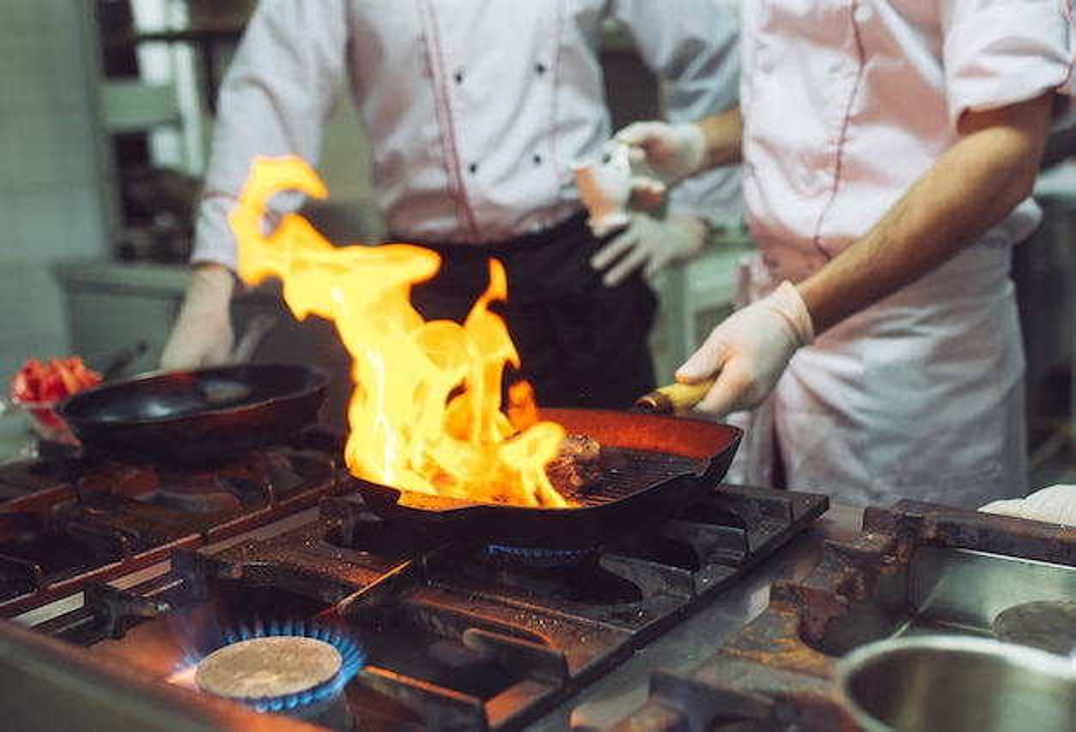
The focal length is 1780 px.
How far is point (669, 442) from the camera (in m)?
1.475
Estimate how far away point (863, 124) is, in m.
1.785
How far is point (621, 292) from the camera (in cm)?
223.1
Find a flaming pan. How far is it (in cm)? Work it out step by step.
Pixel: (611, 509)
Edge pixels: (380, 516), (738, 444)
Apparent size = sqrt((738 - 380)^2 + (516 - 444)^2) = 365 px
Actual size ≈ 27.1 cm
Distance from the camera = focal length * actual size / apparent size = 1780 * 27.1 / 365 = 132.2 cm
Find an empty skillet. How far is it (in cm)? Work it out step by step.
Pixel: (195, 413)
Edge pixels: (67, 423), (322, 399)
Apparent size = sqrt((322 - 67)^2 + (423 - 399)^2) = 256 px
Actual size ≈ 22.9 cm
Distance from the camera = focal length * actual size / apparent size = 1780 * 22.9 / 256 = 159.2 cm
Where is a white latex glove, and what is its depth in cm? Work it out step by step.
Pixel: (750, 353)
Edge pixels: (695, 408), (801, 299)
Apparent size = sqrt((801 - 695)^2 + (408 - 299)^2) = 152 px
Actual size ≈ 13.6 cm
Distance from the camera = focal length * actual size / apparent size = 1780 * 13.6 / 152 = 159.3 cm
